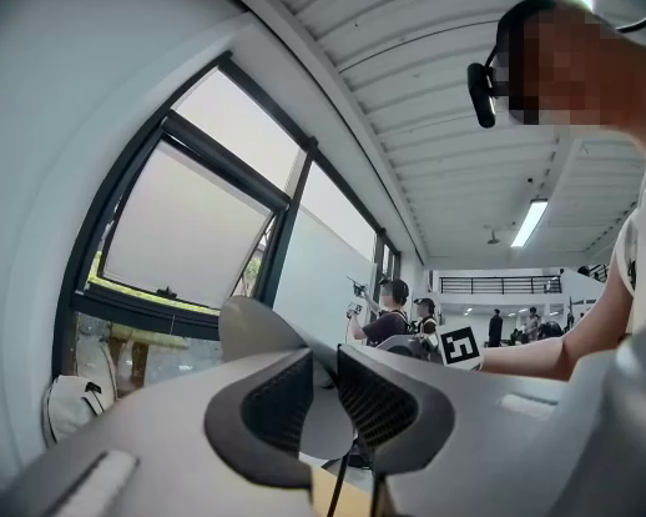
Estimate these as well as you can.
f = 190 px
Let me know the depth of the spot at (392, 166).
That's 6.2 feet.
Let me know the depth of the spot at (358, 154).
That's 4.9 feet.
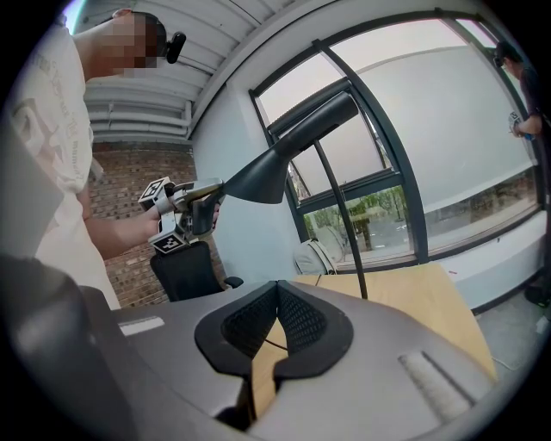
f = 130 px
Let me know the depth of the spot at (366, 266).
That's 2.9 feet.
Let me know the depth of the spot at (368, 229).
That's 3.2 feet.
